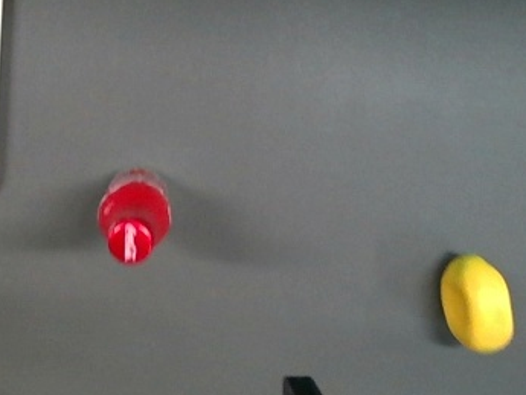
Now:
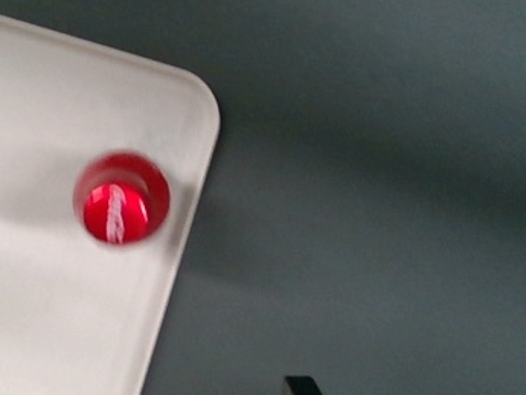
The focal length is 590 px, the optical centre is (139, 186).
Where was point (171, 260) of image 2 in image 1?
out of view
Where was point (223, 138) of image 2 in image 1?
out of view
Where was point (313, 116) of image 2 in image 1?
out of view
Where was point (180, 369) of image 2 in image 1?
[26, 138]
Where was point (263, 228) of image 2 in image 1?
[66, 6]
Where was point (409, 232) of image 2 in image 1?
out of view
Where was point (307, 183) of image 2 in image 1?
out of view
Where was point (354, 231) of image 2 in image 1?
out of view
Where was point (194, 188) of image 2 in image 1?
out of view
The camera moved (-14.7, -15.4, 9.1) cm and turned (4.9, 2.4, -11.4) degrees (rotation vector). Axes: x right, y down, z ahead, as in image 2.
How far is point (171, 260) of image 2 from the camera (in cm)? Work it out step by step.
Same point in image 1: out of view, so can't triangulate
Depth by eye ≈ 42.3 cm
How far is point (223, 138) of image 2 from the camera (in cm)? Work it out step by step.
Same point in image 1: out of view, so can't triangulate
Depth by eye ≈ 42.1 cm
